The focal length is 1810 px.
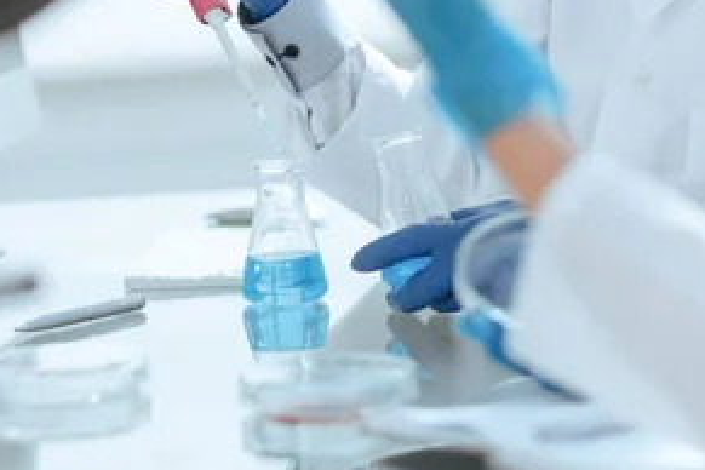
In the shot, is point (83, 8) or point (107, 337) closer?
point (107, 337)

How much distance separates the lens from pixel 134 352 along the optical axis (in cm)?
150

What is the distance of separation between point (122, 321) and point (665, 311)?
82 centimetres

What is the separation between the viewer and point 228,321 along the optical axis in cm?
177

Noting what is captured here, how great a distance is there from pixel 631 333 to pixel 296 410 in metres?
0.32

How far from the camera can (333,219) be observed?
2353 millimetres

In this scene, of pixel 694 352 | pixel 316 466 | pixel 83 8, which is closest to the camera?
pixel 694 352

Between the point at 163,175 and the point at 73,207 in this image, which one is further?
the point at 163,175

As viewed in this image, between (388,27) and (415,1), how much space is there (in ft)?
8.15

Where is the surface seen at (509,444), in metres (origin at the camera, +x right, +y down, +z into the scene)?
(0.10, 0.13, 1.15)

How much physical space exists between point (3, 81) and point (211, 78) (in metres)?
1.70

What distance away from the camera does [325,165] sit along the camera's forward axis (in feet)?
6.74

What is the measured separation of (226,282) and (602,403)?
86 centimetres

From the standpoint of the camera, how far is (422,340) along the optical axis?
1648mm

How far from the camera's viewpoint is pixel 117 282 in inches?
77.1

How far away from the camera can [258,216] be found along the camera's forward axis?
5.95 ft

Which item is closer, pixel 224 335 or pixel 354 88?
pixel 224 335

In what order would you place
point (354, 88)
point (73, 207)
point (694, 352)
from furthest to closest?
1. point (73, 207)
2. point (354, 88)
3. point (694, 352)

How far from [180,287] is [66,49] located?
173 cm

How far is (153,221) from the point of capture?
93.2 inches

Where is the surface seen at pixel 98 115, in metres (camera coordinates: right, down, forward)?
(-0.50, -0.24, 3.56)

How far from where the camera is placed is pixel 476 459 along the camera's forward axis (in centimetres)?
120

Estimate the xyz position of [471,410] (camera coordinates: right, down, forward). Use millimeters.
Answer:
(83, 123, 1280)
